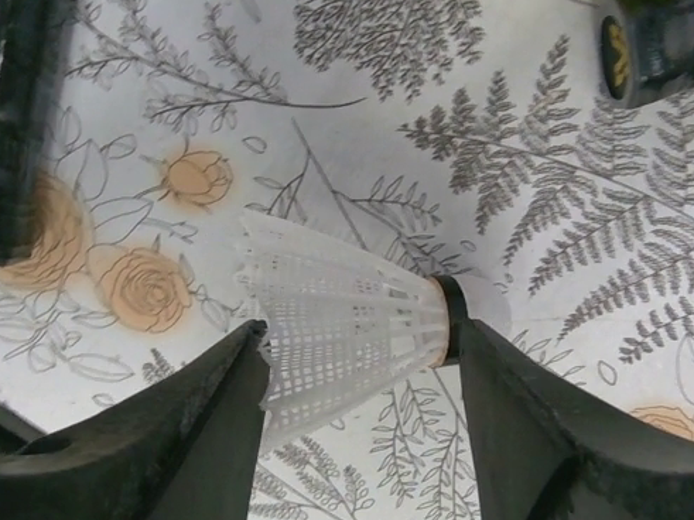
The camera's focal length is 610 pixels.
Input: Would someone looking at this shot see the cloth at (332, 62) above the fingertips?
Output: yes
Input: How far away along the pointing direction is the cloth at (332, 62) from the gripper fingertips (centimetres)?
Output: approximately 7.6 centimetres
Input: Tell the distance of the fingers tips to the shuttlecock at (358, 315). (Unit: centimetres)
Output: approximately 0.8 centimetres
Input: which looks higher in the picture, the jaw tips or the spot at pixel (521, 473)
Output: the jaw tips
